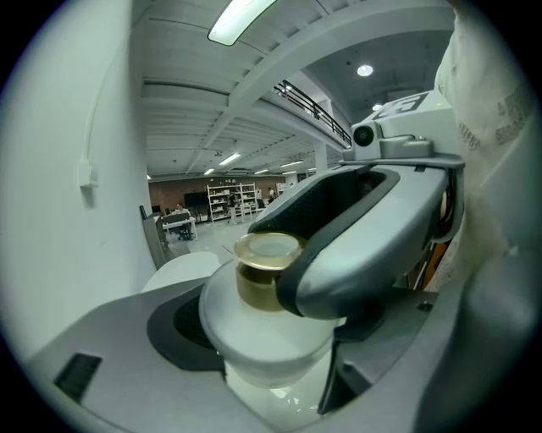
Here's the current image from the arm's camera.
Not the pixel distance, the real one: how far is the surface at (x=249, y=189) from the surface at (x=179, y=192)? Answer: About 2.80 metres.
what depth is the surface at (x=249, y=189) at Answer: About 5.21 metres.
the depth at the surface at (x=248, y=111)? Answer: About 1.48 metres.
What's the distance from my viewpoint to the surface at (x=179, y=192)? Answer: About 4.25 metres.
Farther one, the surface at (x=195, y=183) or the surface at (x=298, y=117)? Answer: The surface at (x=195, y=183).
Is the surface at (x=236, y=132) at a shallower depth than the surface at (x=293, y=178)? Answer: Yes.
